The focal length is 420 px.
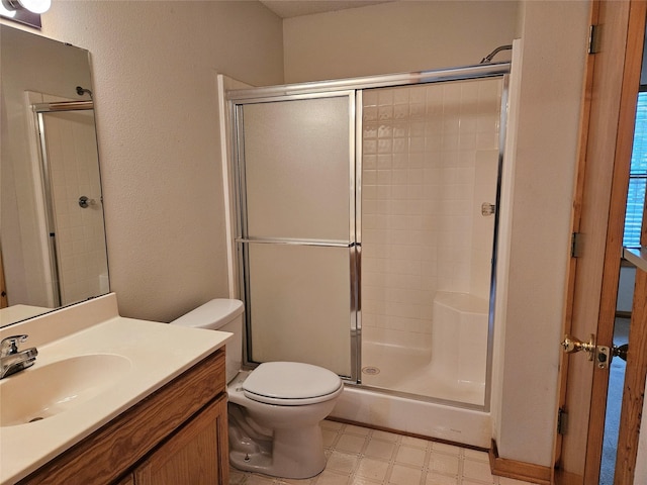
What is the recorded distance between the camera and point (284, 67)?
2949mm

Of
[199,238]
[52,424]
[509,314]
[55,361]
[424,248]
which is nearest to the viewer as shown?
[52,424]

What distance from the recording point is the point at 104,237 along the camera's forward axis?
160 cm

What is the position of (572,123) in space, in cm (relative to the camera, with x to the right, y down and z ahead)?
(96, -46, 160)

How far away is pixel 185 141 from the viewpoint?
6.63ft

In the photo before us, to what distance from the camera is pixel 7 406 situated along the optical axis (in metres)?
1.12

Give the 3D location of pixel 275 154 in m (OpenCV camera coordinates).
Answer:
(-0.27, -0.50, 2.35)

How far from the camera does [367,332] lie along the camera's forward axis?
3.17m

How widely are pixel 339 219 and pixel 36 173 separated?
1.37 metres

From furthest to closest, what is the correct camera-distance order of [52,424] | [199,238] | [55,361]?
[199,238] → [55,361] → [52,424]

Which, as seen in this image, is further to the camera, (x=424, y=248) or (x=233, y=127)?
(x=424, y=248)

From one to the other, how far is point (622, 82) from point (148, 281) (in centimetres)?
179

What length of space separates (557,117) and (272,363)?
1665 millimetres

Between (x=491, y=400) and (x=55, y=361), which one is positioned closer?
(x=55, y=361)

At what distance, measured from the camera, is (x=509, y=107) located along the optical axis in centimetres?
178

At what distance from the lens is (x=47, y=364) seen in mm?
1231

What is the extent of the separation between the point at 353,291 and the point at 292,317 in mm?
435

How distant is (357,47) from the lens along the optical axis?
2.75 m

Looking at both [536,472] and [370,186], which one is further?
[370,186]

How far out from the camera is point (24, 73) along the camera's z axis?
1311mm

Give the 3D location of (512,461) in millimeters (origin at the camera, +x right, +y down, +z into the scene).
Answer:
(858, 996, 1897)

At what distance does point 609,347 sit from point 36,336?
167cm

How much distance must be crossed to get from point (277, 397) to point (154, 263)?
0.80 meters
